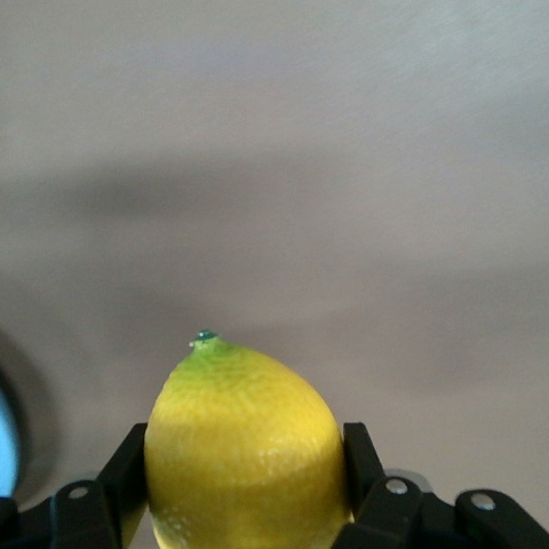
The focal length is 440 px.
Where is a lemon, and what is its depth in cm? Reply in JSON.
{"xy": [245, 468], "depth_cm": 11.7}
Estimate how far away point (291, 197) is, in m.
0.232
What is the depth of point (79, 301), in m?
0.265
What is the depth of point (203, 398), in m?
0.131
